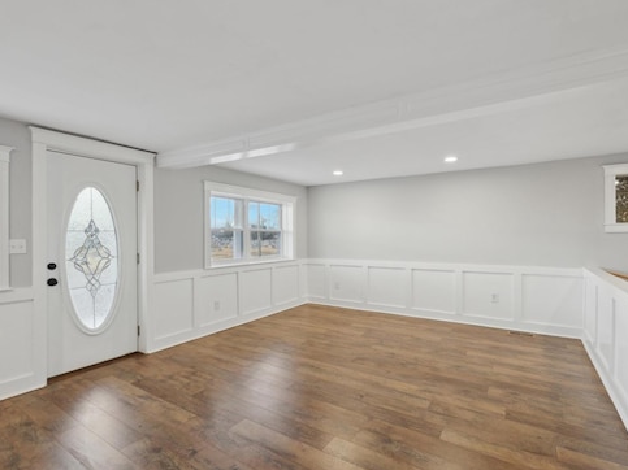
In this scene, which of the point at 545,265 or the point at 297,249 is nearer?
the point at 545,265

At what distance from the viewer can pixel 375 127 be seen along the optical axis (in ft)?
8.25

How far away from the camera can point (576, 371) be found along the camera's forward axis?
310cm

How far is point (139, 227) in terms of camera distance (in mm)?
3913

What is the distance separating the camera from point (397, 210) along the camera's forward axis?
18.3ft

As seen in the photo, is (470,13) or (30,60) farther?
(30,60)

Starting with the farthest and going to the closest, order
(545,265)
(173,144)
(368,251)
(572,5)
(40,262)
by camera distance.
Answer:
(368,251) → (545,265) → (173,144) → (40,262) → (572,5)

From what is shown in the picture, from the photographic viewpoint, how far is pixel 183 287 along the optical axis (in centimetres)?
426

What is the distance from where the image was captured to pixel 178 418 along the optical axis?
2425mm

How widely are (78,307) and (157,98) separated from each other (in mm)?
2361

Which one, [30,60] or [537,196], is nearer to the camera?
[30,60]

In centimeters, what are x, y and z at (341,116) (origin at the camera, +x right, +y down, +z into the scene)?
(23, -96, 265)

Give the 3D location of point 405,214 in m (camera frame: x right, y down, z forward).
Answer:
(1.57, -0.34, 5.50)

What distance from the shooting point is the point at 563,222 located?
13.9ft

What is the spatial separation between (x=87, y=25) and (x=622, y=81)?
277cm

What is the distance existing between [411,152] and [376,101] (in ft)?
5.34

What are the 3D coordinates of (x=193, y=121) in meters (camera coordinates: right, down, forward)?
(-1.07, -1.02, 2.96)

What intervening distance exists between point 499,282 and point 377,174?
8.09 ft

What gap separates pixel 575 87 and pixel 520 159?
268cm

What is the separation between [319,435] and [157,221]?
306 centimetres

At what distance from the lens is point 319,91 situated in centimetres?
234

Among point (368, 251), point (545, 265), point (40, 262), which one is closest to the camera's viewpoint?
point (40, 262)

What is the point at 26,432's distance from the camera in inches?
89.9
